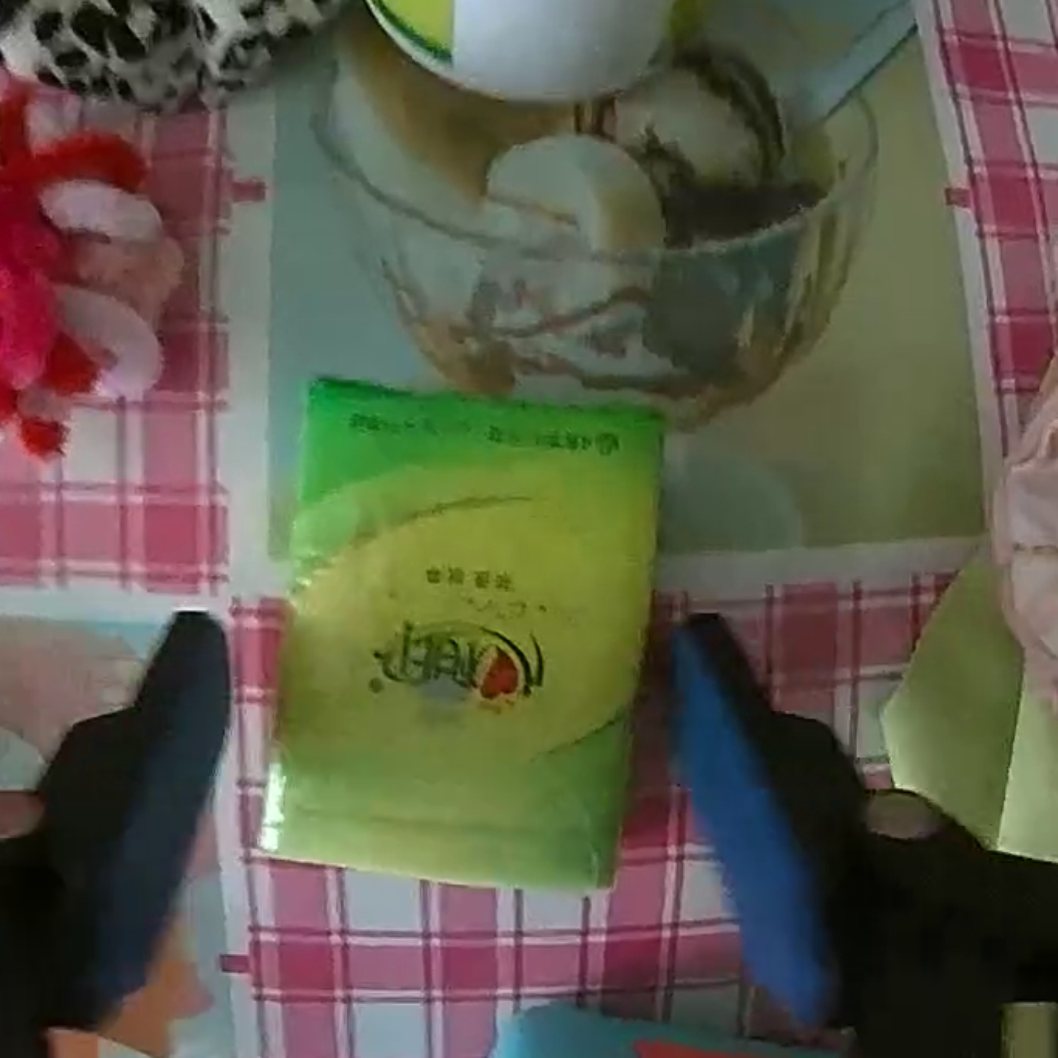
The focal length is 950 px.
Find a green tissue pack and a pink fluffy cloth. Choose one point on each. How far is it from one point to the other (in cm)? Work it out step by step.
Green tissue pack: pixel (474, 546), depth: about 11.4 cm
Pink fluffy cloth: pixel (53, 259), depth: about 12.1 cm
Difference across the image: about 6.7 cm
Depth difference = 12.1 - 11.4 = 0.7 cm
Distance = sqrt(difference across the image^2 + depth difference^2) = sqrt(6.7^2 + 0.7^2) = 6.7 cm
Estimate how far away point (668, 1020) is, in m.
0.129
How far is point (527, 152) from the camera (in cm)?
14.5
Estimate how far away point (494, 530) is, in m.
0.114
